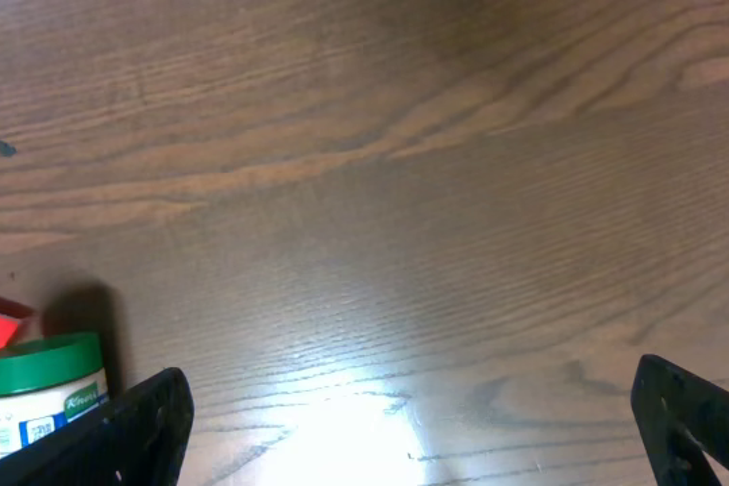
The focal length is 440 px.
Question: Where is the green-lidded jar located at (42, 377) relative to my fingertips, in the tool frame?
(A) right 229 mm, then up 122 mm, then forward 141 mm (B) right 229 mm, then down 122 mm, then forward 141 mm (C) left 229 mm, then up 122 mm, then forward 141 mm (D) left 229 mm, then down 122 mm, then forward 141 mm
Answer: (D)

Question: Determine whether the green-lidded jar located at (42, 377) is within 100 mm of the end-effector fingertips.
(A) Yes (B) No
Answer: (B)

